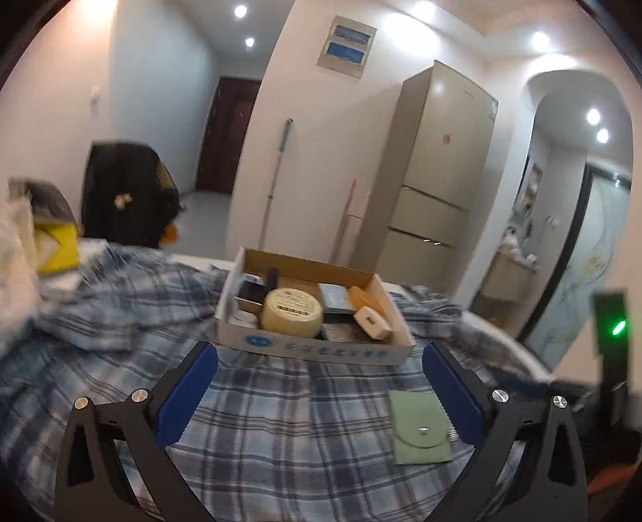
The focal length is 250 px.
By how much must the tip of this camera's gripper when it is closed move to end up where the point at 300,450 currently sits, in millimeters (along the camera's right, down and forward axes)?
(-17, 117, 38)

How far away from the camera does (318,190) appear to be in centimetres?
163.2

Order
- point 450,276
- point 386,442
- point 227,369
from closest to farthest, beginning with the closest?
point 386,442 < point 227,369 < point 450,276

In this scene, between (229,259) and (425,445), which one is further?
(229,259)

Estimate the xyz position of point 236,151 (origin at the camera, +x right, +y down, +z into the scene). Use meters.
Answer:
(-1.407, -2.011, 3.624)

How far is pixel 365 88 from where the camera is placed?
1.344 metres

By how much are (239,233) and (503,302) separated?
9.130 ft

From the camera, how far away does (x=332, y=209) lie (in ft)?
5.572

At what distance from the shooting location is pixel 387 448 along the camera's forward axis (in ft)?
0.605

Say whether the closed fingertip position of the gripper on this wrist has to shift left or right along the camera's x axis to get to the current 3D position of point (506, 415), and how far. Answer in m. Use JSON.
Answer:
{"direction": "right", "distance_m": 0.058}

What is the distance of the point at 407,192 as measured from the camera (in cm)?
123.1

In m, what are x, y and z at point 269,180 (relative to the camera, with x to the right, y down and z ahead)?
(-0.343, -0.613, 1.560)

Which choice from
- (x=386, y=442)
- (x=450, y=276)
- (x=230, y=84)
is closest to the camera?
(x=386, y=442)

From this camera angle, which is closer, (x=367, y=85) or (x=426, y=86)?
(x=426, y=86)

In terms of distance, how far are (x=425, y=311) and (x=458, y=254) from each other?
1.562 meters

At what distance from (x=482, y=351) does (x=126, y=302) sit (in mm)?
522

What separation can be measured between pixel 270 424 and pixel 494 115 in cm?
179.2

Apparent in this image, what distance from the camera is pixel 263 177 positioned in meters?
1.547

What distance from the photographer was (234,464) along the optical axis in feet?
0.455

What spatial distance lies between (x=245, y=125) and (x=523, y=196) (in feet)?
13.356

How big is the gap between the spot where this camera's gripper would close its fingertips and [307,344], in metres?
0.135

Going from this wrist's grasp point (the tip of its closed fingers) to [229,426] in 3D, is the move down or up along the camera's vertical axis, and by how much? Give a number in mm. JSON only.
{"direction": "down", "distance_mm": 98}

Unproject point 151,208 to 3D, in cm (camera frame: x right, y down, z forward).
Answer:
(-92.8, -34.2, 108.6)

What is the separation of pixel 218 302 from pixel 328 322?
15.5 cm

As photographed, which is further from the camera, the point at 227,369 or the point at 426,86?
the point at 426,86

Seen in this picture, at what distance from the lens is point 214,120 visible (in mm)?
3335

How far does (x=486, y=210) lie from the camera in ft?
4.716
